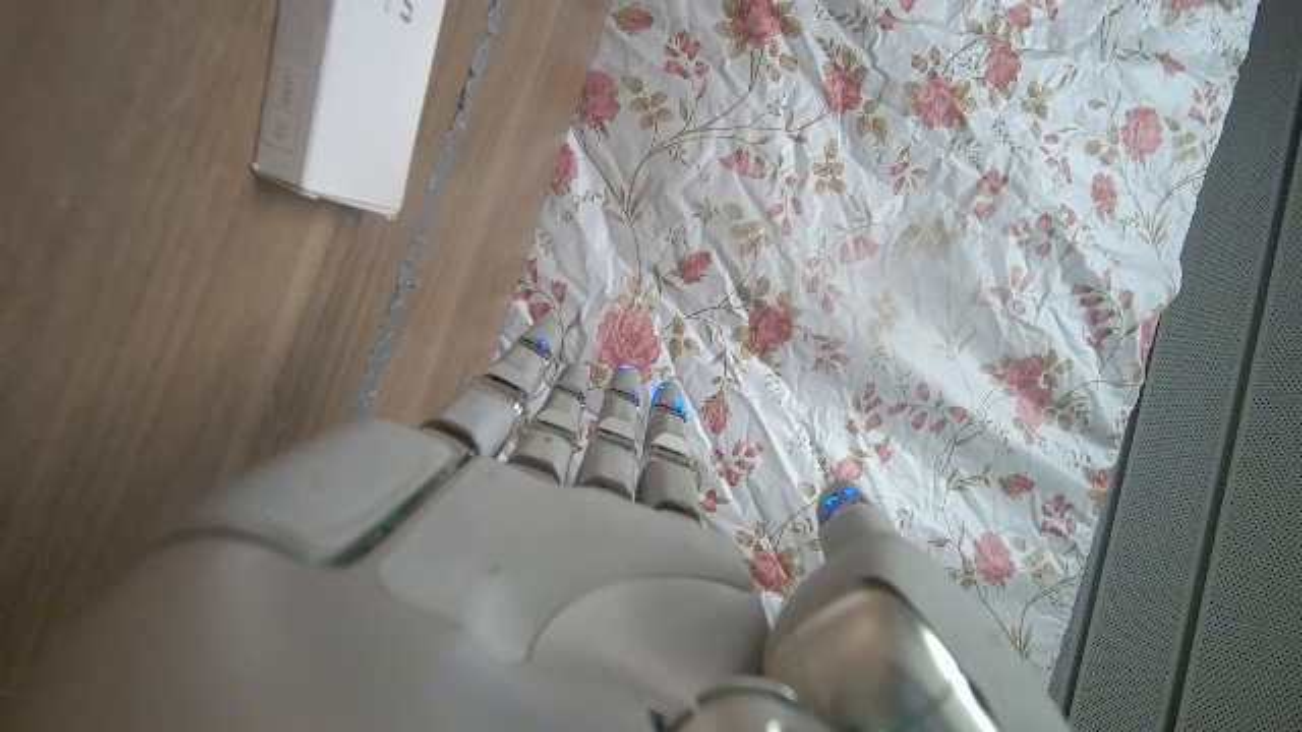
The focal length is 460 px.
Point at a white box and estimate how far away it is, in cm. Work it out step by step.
Position in the image: (348, 100)
Opposite edges: (269, 77), (422, 111)
Apparent size = √((422 − 269)² + (111 − 77)²) = 157 px
Physical size ≈ 5.5 cm
Distance = focal length × physical size / apparent size = 460 × 5.5 / 157 = 16.1 cm
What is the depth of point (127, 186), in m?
0.11
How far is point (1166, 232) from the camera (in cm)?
62.2
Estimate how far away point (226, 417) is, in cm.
16.2
